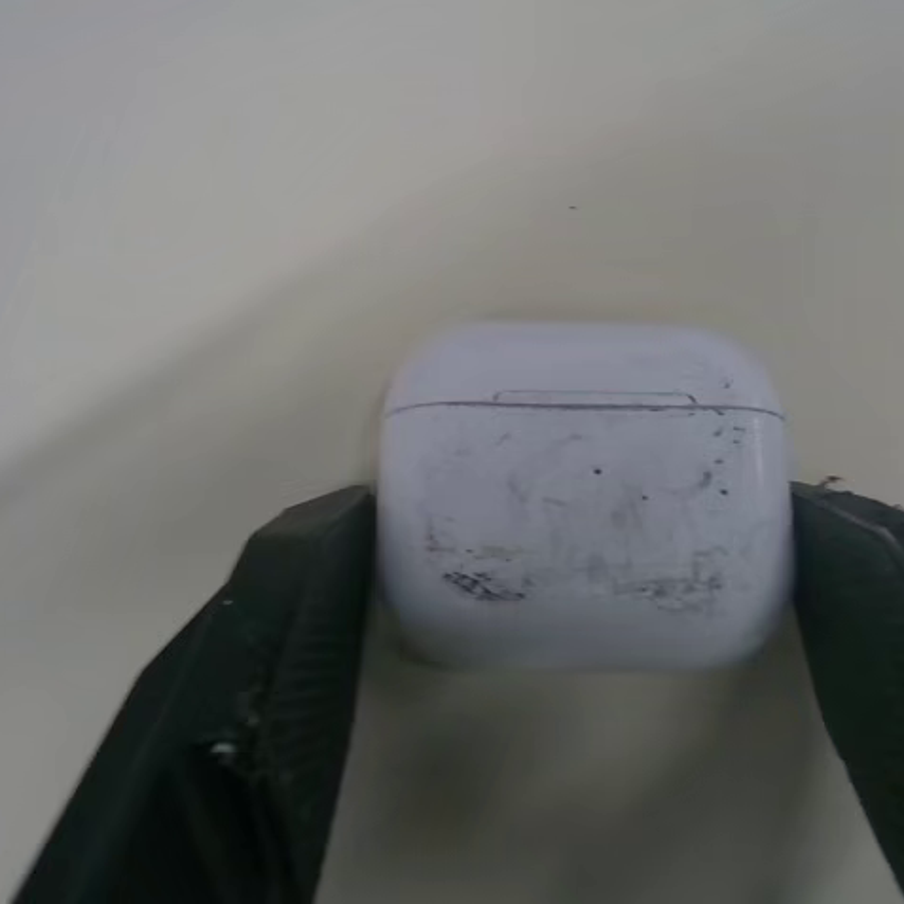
**Question:** the white earbud case how wide
Answer in cm.
**Answer:** approx. 4.8 cm

**Question:** camera to the white earbud case distance pls
Answer in cm.
**Answer:** approx. 8.2 cm

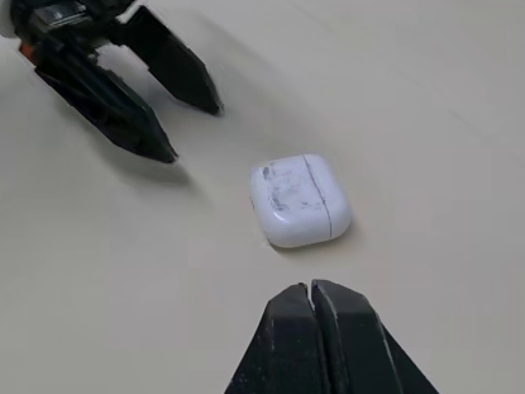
**Question:** the case how wide
Answer in cm.
**Answer:** approx. 4.4 cm

**Question:** camera to the case distance pls
Answer in cm.
**Answer:** approx. 23.9 cm

